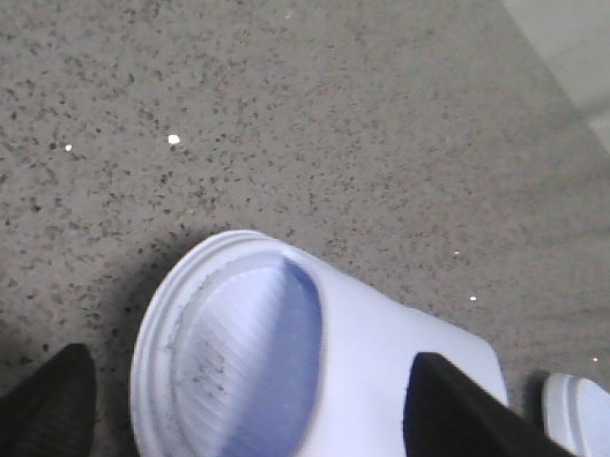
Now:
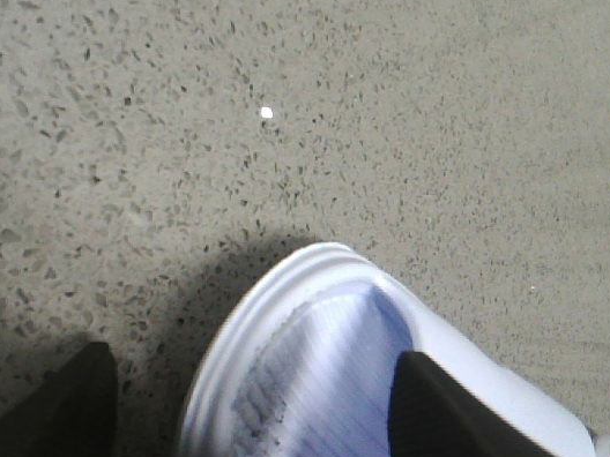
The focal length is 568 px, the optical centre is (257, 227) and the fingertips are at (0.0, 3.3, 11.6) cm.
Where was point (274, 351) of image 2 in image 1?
[202, 315]
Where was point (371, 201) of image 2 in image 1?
[283, 197]
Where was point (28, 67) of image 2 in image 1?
out of view
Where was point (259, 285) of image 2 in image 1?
[177, 265]
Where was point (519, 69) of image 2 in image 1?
[403, 73]
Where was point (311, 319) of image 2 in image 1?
[232, 288]
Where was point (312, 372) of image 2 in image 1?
[244, 332]
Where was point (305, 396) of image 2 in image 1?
[241, 351]
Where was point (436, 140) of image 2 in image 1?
[334, 141]
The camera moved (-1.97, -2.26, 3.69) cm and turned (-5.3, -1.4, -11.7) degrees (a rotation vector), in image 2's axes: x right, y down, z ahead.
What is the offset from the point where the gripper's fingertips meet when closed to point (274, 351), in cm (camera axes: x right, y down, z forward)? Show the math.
In image 1: (202, 315)
Lens distortion: small
Without the rotation = (202, 315) rotated by (5.3, 1.4, 11.7) degrees = (205, 251)
Shift in y = 251 − 351 = -100 px
Pixels from centre = 251 − 227 = 24 px
Depth = (focal length × move down − pixels from centre × move ahead) ÷ shift = (568 × (-2.26) − 24 × 3.69) ÷ (-100) = (-1283.68 − 88.56) ÷ (-100) = -1372.24 ÷ (-100) = 13.7 cm
Right of the camera = (x − centre x) × depth ÷ focal length = (274 − 257) × 13.7 ÷ 568 = 0.4 cm
Down from the camera = (y − centre y) × depth ÷ focal length = (351 − 227) × 13.7 ÷ 568 = 3.0 cm
Offset = (right, down, depth) − fingertips = (0.4, 3.0, 13.7) − (0.0, 3.3, 11.6) = (0.4, -0.3, 2.1) cm
Between the fingers? no
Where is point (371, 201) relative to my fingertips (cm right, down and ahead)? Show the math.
In image 1: (283, 197)
Lens distortion: small
Without the rotation = (283, 197) rotated by (5.3, 1.4, 11.7) degrees = (308, 152)
Shift in x = 308 − 371 = -63 px
Pixels from centre = 308 − 257 = 51 px
Depth = (focal length × move right − pixels from centre × move ahead) ÷ shift = (568 × (-1.97) − 51 × 3.69) ÷ (-63) = (-1118.96 − 188.19) ÷ (-63) = -1307.15 ÷ (-63) = 20.7 cm
Right of the camera = (x − centre x) × depth ÷ focal length = (371 − 257) × 20.7 ÷ 568 = 4.2 cm
Down from the camera = (y − centre y) × depth ÷ focal length = (201 − 227) × 20.7 ÷ 568 = -0.9 cm
Offset = (right, down, depth) − fingertips = (4.2, -0.9, 20.7) − (0.0, 3.3, 11.6) = (4.2, -4.2, 9.1) cm
Between the fingers? no
